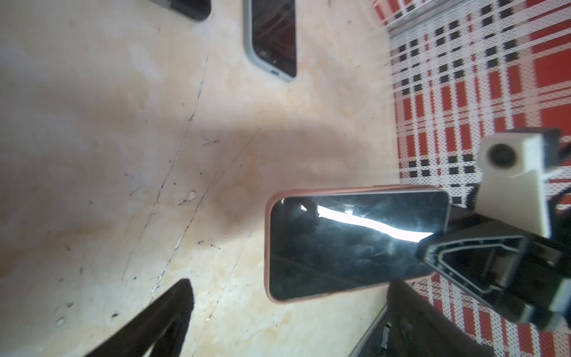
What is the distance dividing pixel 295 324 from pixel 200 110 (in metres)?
0.234

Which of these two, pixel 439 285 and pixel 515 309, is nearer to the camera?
pixel 515 309

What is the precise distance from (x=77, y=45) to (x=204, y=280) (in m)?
0.163

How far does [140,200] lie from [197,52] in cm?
11.9

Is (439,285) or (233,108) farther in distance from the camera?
(439,285)

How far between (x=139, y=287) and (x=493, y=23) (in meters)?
0.869

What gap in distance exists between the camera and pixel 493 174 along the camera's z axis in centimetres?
18.3

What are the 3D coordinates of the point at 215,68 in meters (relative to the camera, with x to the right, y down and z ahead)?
(-0.067, -0.090, 0.180)

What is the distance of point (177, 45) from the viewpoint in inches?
6.19

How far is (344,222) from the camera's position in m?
0.138

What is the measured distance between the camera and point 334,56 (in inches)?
13.82

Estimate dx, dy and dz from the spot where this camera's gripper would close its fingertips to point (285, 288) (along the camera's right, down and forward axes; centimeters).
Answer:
(-0.2, 2.0, 4.1)

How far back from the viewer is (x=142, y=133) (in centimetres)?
13.6

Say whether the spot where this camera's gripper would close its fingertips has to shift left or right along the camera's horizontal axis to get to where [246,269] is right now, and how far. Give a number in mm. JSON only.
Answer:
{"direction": "left", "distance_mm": 40}

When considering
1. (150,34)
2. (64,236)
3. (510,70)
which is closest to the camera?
(64,236)

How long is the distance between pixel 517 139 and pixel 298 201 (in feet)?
0.614

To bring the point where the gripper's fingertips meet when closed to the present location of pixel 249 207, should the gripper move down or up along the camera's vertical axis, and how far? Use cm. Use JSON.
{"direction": "up", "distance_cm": 2.3}

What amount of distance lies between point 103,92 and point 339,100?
31.3 centimetres

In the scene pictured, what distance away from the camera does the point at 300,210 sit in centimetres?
12.8

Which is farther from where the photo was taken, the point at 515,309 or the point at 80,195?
the point at 515,309

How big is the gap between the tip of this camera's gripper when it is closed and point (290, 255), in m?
0.038

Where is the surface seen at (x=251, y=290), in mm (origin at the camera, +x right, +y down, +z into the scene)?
(-36, 101, 191)

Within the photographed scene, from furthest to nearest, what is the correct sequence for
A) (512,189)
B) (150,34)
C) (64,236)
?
(512,189) → (150,34) → (64,236)

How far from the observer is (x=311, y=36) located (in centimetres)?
30.1

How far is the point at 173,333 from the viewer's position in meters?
0.082

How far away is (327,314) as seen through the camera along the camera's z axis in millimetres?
278

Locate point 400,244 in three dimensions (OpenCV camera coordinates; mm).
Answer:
(85, 49, 155)
